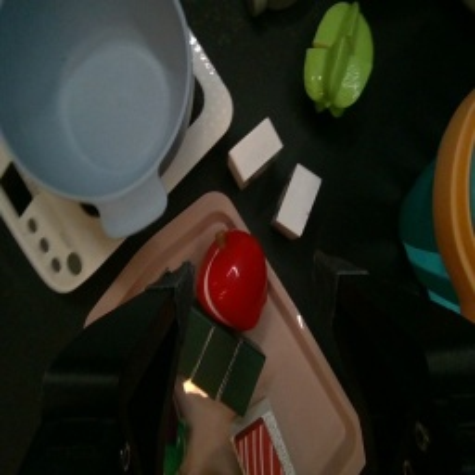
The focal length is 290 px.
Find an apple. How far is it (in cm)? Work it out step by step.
Pixel: (232, 279)
Edges: (201, 266), (266, 290)
Span in the image = sqrt((266 - 201)^2 + (290 - 266)^2) = 69 px
Physical span: about 4.8 cm
Distance = focal length * physical span / span in the image = 290 * 4.8 / 69 = 20.2 cm
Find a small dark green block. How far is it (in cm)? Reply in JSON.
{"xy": [221, 364], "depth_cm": 20.6}
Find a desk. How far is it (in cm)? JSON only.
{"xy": [381, 158], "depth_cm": 24.7}
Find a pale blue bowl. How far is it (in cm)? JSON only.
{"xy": [93, 102], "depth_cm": 21.2}
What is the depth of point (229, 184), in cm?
24.7
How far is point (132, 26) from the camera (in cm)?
20.9
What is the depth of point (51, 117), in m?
0.198
